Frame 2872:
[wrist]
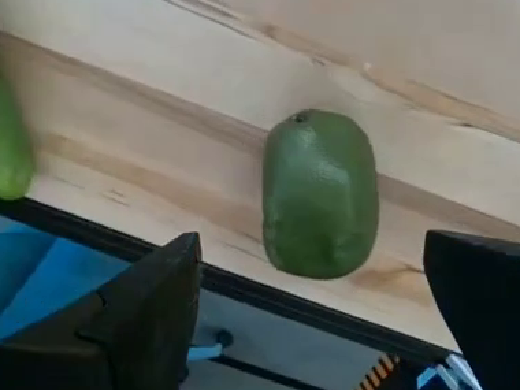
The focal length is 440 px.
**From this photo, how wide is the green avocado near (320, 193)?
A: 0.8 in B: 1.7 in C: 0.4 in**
B

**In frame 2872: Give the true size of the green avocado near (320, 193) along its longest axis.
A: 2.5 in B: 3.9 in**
A

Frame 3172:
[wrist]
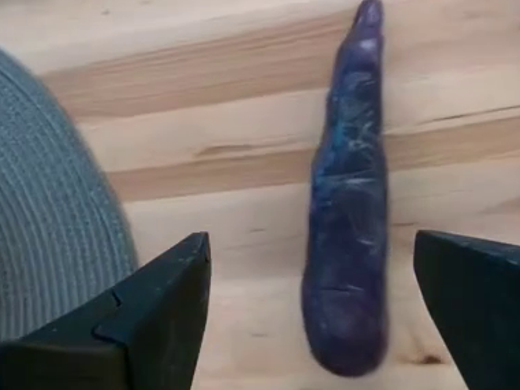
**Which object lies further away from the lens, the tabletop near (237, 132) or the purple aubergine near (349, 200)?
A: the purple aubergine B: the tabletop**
B

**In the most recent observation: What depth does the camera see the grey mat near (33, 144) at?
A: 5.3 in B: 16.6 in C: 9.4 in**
C

